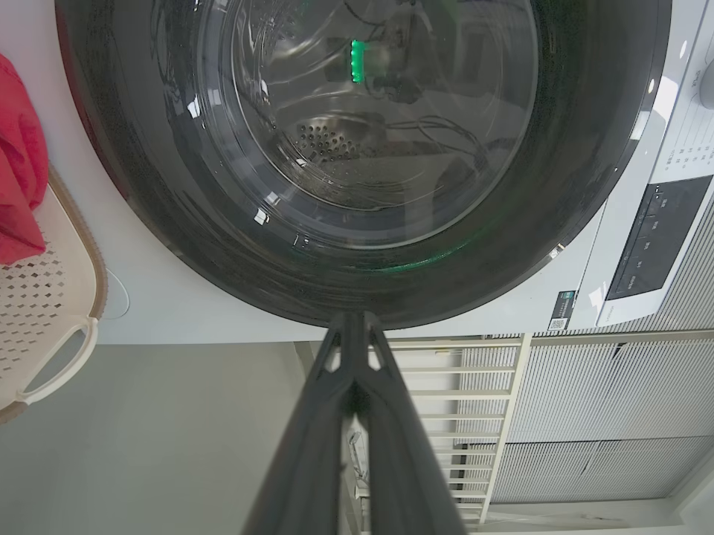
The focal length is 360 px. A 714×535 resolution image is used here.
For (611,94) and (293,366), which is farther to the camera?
(293,366)

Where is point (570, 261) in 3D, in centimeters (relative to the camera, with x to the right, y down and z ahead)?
(26.1, -0.7, 43.3)

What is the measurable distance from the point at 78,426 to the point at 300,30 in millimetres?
659

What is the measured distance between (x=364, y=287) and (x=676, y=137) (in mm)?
367

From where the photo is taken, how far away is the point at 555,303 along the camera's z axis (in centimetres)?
46.5

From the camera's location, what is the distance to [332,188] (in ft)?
1.453

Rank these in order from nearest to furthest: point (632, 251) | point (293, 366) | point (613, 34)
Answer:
point (613, 34) < point (632, 251) < point (293, 366)

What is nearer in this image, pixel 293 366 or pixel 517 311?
pixel 517 311

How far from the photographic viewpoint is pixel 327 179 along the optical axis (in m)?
0.440

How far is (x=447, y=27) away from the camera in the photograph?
0.342 metres

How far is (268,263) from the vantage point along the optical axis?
44.2 cm

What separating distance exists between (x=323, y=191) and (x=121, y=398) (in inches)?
22.28

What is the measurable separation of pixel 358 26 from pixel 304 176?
16.3 centimetres

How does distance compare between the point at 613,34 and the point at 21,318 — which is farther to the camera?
the point at 21,318

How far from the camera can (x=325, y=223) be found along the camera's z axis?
0.454 metres

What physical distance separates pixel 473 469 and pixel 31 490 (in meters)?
2.088

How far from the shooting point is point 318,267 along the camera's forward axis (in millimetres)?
459

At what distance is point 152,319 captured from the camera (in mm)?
503

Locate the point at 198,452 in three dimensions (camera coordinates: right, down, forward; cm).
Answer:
(-42.2, 49.2, 93.6)

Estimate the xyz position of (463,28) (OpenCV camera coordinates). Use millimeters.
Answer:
(100, -225, 340)

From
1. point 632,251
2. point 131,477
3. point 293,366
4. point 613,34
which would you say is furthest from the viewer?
point 293,366

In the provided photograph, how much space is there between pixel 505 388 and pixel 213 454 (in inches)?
54.46

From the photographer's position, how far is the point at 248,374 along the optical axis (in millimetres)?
1249
